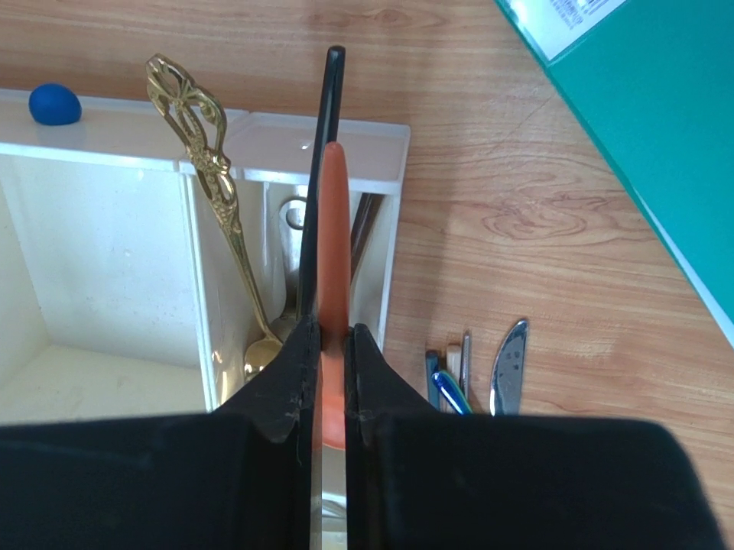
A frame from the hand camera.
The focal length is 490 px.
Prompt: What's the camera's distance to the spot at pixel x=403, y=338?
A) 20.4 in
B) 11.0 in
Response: B)

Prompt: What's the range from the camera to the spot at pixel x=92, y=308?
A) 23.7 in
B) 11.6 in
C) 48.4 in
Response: B)

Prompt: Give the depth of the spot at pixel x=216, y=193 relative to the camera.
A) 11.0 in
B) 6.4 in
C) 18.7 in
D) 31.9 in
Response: B)

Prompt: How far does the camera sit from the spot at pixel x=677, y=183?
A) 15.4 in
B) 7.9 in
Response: B)

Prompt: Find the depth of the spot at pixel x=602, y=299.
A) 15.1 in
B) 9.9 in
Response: B)

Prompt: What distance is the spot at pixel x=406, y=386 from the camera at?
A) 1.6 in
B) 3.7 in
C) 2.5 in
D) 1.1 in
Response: B)

